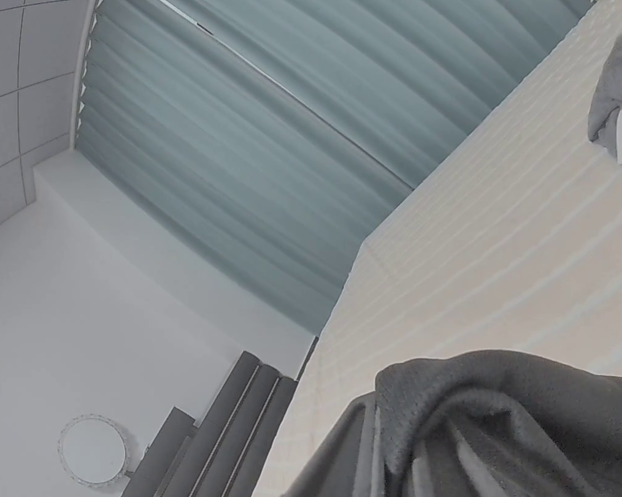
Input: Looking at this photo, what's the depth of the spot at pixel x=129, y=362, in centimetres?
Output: Maybe 228.7 centimetres.
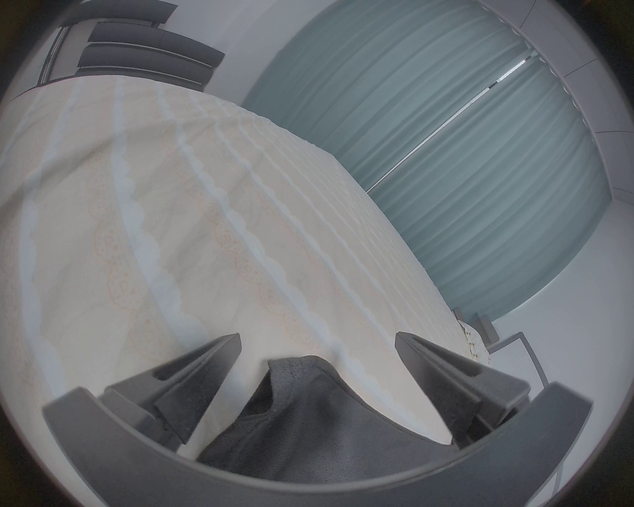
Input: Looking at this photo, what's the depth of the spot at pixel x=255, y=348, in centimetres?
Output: Maybe 9.0 centimetres.
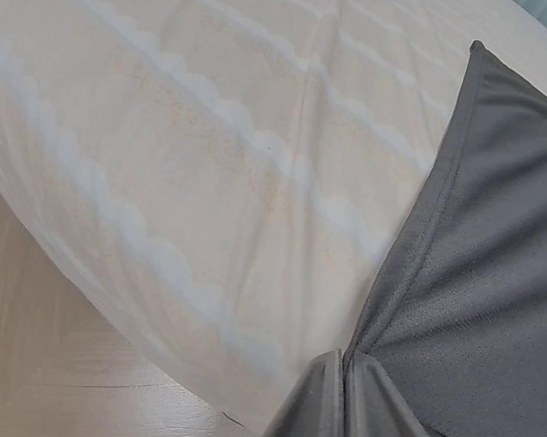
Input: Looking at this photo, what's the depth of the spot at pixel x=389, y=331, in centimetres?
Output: Maybe 12.2 centimetres.
